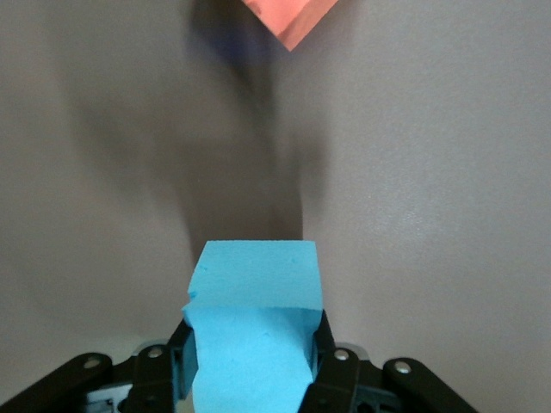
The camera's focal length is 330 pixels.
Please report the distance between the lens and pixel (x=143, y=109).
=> Pixel (x=143, y=109) sits about 7.5 inches away.
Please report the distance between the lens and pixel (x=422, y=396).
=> Pixel (x=422, y=396) sits about 3.7 inches away.
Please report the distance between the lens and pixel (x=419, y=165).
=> Pixel (x=419, y=165) sits about 7.2 inches away.
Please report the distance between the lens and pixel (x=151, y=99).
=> Pixel (x=151, y=99) sits about 7.4 inches away.
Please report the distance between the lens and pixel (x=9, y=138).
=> Pixel (x=9, y=138) sits about 8.1 inches away.
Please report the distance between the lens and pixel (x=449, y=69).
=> Pixel (x=449, y=69) sits about 6.5 inches away.
